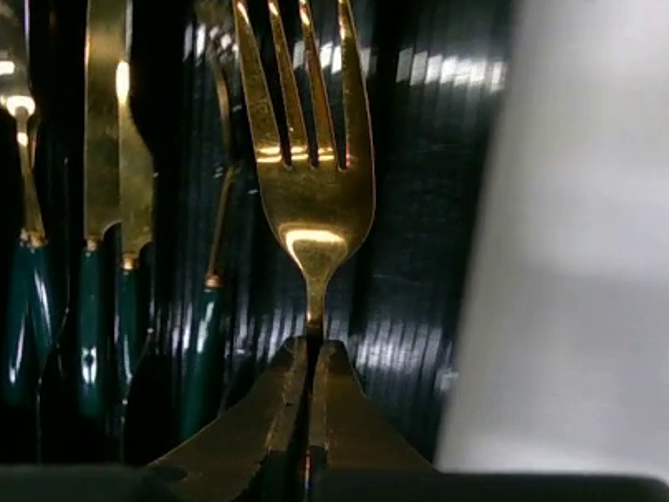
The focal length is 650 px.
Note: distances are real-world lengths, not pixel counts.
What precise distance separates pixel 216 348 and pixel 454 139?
12.8cm

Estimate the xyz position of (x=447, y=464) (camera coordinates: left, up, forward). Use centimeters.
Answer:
(-4.8, -9.0, 27.1)

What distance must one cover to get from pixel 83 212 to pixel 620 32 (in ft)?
0.729

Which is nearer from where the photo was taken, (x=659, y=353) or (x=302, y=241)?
(x=302, y=241)

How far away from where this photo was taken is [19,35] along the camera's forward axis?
0.247 metres

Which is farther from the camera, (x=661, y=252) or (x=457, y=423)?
(x=457, y=423)

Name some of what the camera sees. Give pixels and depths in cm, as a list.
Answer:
- dark green handle (204, 350): 27.2 cm

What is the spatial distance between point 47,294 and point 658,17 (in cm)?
26.2

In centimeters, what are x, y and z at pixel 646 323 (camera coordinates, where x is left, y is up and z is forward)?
(-11.4, -2.7, 23.5)

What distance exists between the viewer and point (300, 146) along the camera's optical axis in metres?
0.148

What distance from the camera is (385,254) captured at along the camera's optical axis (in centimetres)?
25.2

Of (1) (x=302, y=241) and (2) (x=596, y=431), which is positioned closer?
(1) (x=302, y=241)

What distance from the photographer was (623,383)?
24.2cm

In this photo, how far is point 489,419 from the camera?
0.856 feet

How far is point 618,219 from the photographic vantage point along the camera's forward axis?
0.754 feet

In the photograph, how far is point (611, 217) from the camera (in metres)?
0.230

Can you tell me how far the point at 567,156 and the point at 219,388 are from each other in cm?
16.9

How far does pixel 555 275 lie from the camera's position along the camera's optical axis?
24.0 cm
